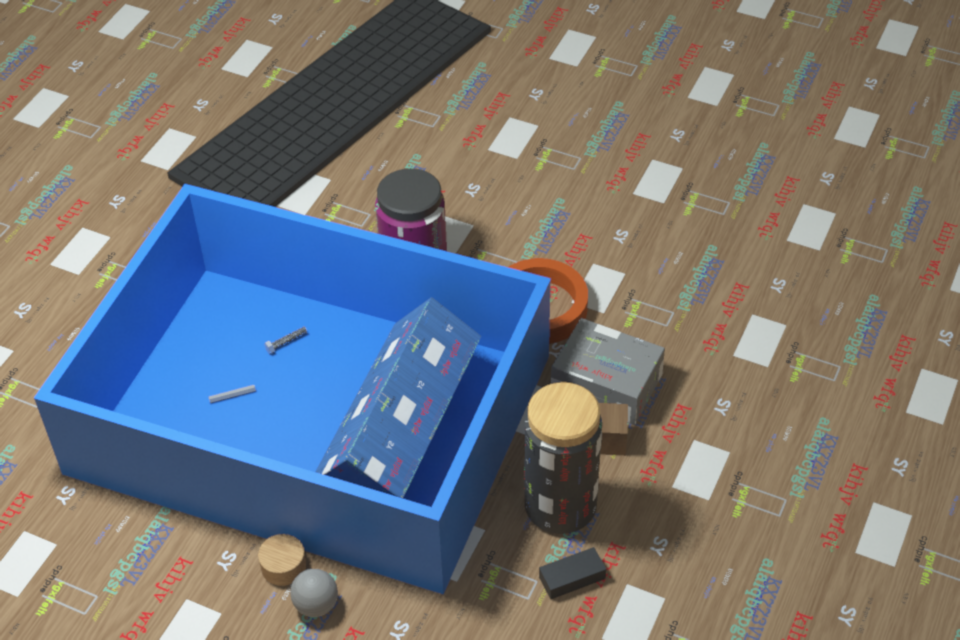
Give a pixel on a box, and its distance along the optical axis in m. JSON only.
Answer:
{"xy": [401, 401], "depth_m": 1.481}

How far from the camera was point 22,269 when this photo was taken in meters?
1.721

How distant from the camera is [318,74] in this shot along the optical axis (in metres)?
1.904

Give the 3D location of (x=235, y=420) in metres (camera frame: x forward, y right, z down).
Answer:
(1.575, -0.245, 0.101)

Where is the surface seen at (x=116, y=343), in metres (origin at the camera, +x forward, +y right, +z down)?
(1.554, -0.359, 0.023)

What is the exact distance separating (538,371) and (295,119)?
474mm

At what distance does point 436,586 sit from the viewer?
4.709ft

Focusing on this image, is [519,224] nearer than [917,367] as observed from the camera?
No

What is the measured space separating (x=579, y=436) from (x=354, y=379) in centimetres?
32.1

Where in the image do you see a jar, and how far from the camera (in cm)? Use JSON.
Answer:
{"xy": [562, 457], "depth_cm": 138.5}

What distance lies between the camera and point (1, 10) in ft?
6.638

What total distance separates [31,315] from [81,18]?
1.663 ft

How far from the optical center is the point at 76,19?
200.8 centimetres

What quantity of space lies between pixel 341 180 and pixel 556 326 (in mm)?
343

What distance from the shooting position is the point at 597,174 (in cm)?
180.4

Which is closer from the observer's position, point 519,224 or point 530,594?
point 530,594

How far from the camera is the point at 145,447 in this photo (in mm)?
1441

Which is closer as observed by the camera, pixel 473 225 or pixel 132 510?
pixel 132 510

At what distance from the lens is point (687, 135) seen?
184.5cm
